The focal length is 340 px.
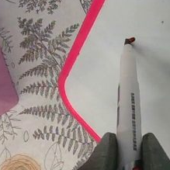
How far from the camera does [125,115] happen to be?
0.453 feet

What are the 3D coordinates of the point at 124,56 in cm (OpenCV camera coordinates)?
(2.1, -1.5, 17.1)

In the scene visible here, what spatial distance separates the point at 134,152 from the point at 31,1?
21.7 cm

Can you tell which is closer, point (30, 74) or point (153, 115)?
point (153, 115)

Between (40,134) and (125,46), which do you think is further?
(40,134)

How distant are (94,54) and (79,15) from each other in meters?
0.097

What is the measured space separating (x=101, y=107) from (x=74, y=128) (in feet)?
0.213

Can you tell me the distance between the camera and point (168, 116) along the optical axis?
0.195m

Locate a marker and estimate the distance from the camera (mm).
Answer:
(128,88), 149 mm

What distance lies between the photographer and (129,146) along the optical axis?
0.123 metres

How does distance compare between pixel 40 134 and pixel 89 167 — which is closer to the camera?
pixel 89 167

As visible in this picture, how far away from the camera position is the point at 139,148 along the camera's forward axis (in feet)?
0.406

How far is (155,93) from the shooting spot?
0.191 m

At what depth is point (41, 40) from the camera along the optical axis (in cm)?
29.9

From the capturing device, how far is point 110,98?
0.217 metres

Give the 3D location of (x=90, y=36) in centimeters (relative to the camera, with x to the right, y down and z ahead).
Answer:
(0.4, -2.8, 19.9)

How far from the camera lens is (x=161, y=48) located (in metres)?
0.170
